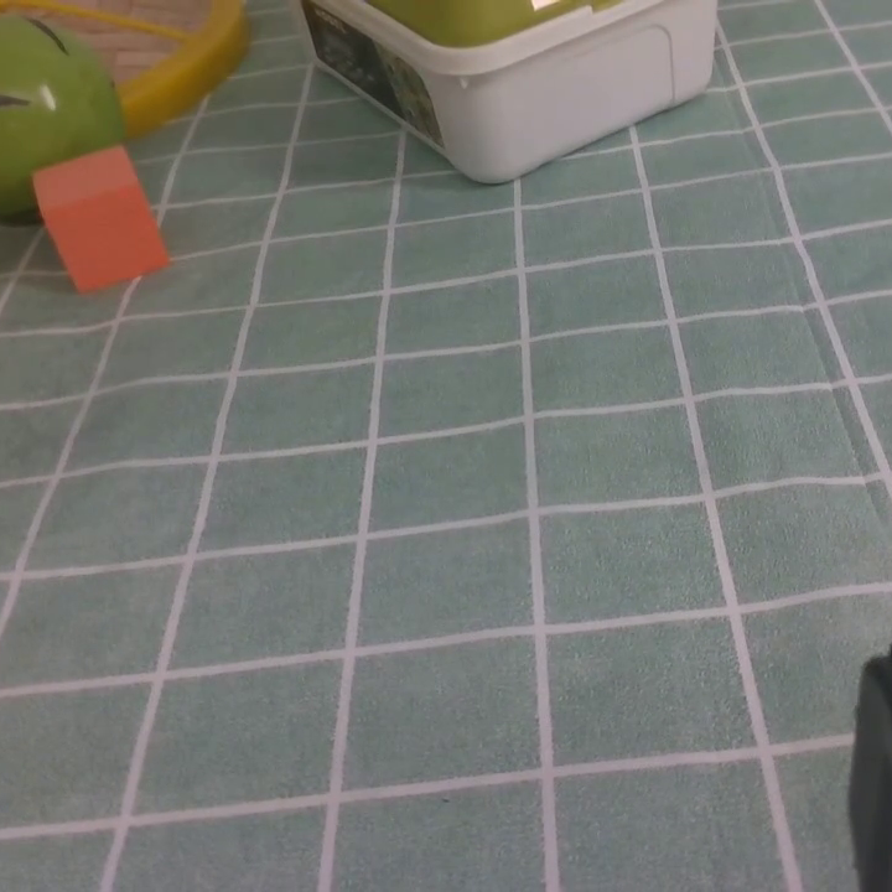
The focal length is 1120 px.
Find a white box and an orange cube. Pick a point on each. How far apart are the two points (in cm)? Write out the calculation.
White box: at (511, 100), depth ~ 41.7 cm
Orange cube: at (93, 202), depth ~ 40.4 cm
Gap in the image plane ~ 15.5 cm
Depth gap = 41.7 - 40.4 = 1.3 cm
Straight-line distance = sqrt(gap in the image plane**2 + depth gap**2) = sqrt(15.5**2 + 1.3**2) = 15.6 cm
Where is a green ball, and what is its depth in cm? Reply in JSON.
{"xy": [15, 109], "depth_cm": 42.5}
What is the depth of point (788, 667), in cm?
26.3
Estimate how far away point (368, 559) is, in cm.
30.7
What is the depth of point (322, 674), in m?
0.280
